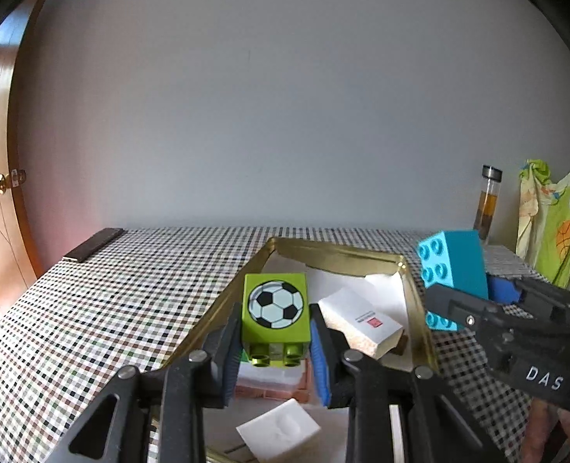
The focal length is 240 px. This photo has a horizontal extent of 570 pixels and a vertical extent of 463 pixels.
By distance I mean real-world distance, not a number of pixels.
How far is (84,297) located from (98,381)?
0.165 meters

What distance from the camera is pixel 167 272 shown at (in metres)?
0.330

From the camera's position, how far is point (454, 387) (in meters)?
0.150

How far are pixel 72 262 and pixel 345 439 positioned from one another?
0.527m

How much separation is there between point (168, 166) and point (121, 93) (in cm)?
24.4

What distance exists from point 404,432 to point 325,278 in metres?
0.276

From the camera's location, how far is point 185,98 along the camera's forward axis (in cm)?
42.2

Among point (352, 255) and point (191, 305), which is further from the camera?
point (352, 255)

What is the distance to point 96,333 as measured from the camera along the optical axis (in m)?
0.194

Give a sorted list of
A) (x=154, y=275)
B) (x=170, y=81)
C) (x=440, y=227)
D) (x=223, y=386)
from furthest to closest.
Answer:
(x=440, y=227) → (x=170, y=81) → (x=154, y=275) → (x=223, y=386)

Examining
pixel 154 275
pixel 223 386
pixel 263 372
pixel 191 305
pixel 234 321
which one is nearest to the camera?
pixel 223 386

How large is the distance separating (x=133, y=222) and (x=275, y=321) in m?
0.562

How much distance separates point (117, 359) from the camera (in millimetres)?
170

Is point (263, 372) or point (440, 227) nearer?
point (263, 372)

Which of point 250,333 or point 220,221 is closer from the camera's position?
point 250,333

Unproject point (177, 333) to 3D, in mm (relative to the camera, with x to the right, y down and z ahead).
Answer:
(-116, 109, 220)

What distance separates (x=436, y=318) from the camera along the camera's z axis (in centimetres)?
13.0

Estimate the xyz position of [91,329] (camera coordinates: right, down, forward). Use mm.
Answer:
(-234, 114, 196)

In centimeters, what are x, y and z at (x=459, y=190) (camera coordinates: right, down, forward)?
(47.4, -12.2, 51.4)

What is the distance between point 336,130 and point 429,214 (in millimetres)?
322

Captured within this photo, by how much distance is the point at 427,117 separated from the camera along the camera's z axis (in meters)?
0.447

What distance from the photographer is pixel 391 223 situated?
1.786ft

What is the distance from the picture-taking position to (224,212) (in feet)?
1.703
